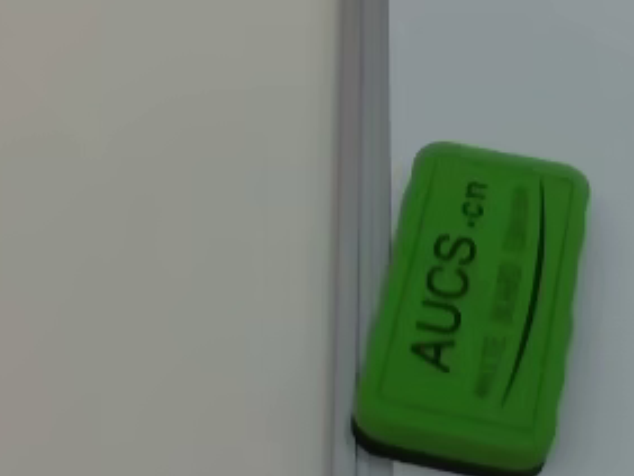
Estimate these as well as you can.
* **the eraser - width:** 0.058 metres.
